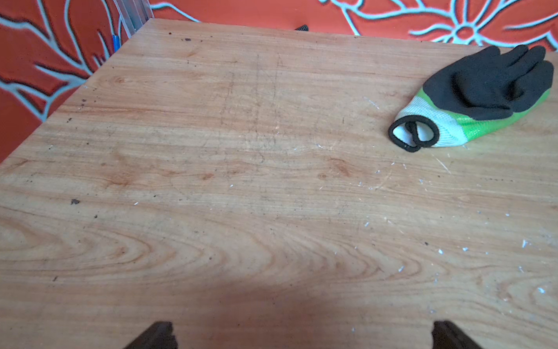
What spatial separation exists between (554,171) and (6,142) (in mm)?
511

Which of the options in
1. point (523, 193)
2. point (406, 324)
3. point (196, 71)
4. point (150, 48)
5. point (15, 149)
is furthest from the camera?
point (150, 48)

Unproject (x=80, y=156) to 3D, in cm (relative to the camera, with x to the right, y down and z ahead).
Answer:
(-17.5, -1.5, 24.9)

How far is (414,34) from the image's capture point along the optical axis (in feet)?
1.302

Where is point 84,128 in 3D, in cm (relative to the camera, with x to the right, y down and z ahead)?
(-19.0, -4.2, 27.4)

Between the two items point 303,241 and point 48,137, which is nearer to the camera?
point 303,241

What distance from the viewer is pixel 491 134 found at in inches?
9.80

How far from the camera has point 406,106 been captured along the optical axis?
0.829 feet

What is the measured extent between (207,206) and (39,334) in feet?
0.380

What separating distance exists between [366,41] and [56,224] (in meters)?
0.407

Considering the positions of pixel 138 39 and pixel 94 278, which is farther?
pixel 138 39

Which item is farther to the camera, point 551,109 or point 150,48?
point 150,48

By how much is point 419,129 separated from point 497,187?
79 mm

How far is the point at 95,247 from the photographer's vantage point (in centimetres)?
19.2

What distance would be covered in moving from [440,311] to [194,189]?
0.633 feet

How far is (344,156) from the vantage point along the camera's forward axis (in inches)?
9.34

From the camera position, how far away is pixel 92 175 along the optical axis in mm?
233

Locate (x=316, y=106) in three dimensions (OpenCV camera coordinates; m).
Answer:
(0.041, -0.068, 0.283)

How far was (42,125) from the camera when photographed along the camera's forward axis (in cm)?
27.9

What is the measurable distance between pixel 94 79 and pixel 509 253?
0.438 meters

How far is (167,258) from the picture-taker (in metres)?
0.184

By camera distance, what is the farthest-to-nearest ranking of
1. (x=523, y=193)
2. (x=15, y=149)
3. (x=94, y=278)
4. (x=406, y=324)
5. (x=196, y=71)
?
(x=196, y=71) > (x=15, y=149) > (x=523, y=193) > (x=94, y=278) > (x=406, y=324)

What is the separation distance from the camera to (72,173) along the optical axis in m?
0.236
